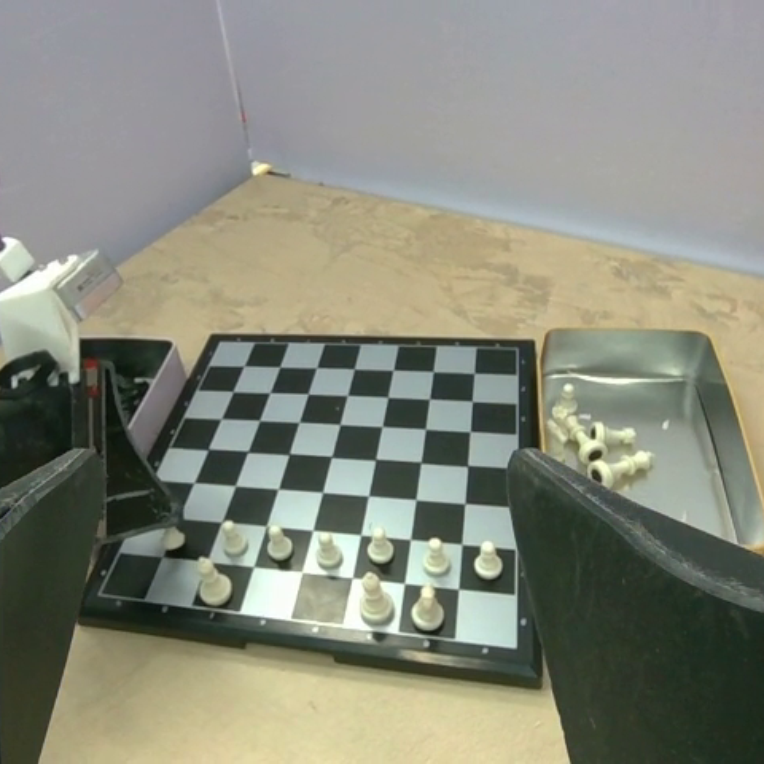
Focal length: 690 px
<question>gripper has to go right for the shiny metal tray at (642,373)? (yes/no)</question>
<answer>yes</answer>
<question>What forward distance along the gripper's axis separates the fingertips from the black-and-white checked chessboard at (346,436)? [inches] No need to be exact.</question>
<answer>8 in</answer>
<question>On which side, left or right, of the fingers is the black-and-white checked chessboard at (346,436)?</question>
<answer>right</answer>
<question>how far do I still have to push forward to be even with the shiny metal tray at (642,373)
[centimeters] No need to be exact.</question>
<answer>25 cm</answer>
